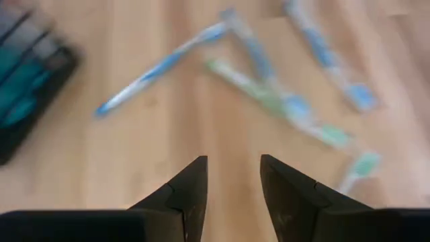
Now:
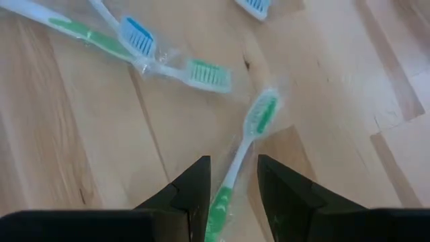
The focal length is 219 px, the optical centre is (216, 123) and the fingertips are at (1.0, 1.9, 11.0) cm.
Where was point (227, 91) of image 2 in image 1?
[342, 147]
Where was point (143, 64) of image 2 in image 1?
[299, 121]
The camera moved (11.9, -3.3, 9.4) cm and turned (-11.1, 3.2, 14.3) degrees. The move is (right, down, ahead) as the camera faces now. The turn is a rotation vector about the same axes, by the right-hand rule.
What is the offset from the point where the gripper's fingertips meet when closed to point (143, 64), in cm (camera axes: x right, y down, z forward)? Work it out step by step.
Match in image 1: (299, 121)
Lens distortion: small
Without the rotation = (299, 121) rotated by (11.1, -3.2, -14.3) degrees = (279, 59)
Disparity in x = 279 - 143 = 136 px
Pixels from centre = 279 - 216 = 63 px
Depth = (focal length * move right - pixels from centre * move ahead) / disparity = (219 * 11.9 - 63 * 9.4) / 136 = (2606.1 - 592.2) / 136 = 2013.9 / 136 = 14.8 cm
Right of the camera = (x - centre x) * depth / focal length = (143 - 216) * 14.8 / 219 = -4.9 cm
Down from the camera = (y - centre y) * depth / focal length = (64 - 123) * 14.8 / 219 = -4.0 cm
Offset = (right, down, depth) - fingertips = (-4.9, -4.0, 14.8) - (1.0, 1.9, 11.0) = (-5.9, -5.9, 3.8) cm
Would closing now pinch that exact spot? no
